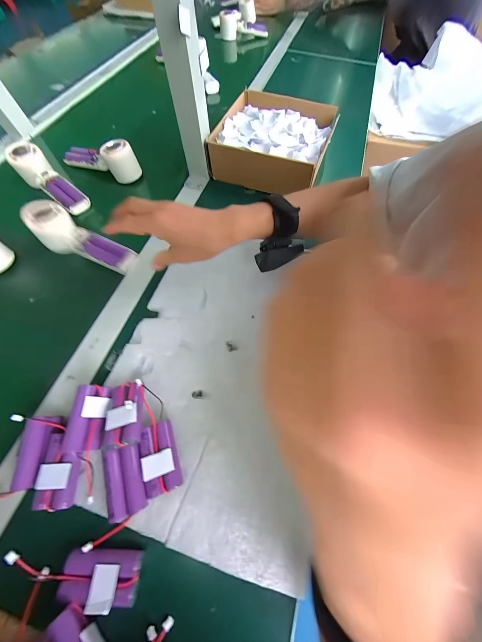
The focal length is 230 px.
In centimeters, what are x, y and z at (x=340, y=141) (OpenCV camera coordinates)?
(26.9, -48.3, 59.4)

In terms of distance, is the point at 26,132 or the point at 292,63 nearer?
the point at 26,132

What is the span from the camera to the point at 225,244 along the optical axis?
0.925 feet

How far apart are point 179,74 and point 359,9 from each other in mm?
1287

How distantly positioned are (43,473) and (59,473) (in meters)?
0.015

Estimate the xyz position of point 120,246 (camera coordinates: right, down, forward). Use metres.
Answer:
(-0.193, -0.121, 0.379)

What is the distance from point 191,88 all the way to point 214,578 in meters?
0.614

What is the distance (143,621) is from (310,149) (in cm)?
64.6

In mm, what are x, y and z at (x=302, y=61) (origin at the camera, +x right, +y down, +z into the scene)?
(207, -871, 734)

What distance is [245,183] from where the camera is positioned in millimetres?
444

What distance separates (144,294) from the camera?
0.350m

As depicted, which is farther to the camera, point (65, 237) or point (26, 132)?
point (26, 132)

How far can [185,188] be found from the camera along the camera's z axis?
455mm

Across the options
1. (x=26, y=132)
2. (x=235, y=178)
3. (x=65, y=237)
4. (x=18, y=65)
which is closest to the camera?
(x=65, y=237)

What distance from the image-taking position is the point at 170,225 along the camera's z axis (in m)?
0.260

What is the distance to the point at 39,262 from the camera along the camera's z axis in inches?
16.26

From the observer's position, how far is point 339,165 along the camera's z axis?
0.643 metres

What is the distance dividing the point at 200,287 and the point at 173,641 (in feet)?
1.170

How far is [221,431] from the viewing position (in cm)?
27.9

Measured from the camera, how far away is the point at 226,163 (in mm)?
422

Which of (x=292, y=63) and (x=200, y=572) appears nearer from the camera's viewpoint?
(x=200, y=572)

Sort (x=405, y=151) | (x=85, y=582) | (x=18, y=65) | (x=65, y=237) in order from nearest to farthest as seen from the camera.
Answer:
(x=85, y=582) < (x=65, y=237) < (x=405, y=151) < (x=18, y=65)

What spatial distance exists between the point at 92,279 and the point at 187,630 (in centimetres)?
48.6
